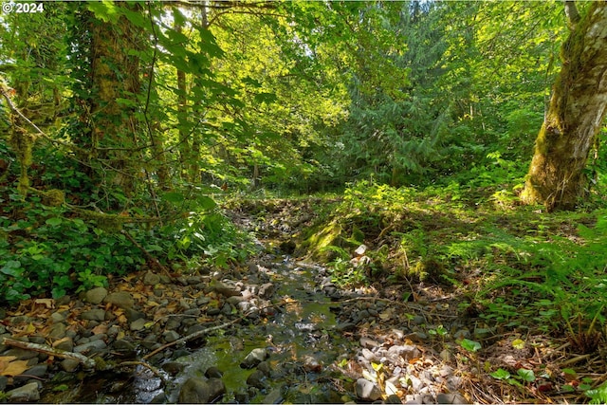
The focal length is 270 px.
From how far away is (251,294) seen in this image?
3.78 m

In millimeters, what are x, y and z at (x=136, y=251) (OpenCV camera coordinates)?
(-2185, 644, 3584)

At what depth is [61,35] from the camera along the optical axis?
182 inches

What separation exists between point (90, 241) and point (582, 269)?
15.3 ft

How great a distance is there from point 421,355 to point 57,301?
354 cm

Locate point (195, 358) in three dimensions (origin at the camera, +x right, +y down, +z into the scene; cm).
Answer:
(-100, 146, 255)

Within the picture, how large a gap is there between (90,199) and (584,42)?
25.3ft

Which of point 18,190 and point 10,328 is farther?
point 18,190

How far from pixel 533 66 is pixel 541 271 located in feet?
28.1

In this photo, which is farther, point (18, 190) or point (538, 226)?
point (538, 226)

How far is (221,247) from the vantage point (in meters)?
4.80

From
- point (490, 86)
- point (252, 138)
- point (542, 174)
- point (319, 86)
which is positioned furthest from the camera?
point (490, 86)

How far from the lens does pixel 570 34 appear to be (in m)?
4.64

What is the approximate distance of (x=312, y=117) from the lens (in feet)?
24.8

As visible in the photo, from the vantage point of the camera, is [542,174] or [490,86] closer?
[542,174]

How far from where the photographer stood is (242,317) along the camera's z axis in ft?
10.6

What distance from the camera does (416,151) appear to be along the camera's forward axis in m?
10.3

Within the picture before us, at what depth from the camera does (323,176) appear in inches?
566

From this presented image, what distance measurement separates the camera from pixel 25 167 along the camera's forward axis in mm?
2834

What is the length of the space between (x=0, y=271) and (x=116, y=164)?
1688mm

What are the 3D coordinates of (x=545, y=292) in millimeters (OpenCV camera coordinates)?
(2244, 834, 2543)

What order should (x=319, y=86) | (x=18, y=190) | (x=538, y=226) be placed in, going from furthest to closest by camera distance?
(x=319, y=86) > (x=538, y=226) > (x=18, y=190)

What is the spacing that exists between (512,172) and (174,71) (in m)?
8.35
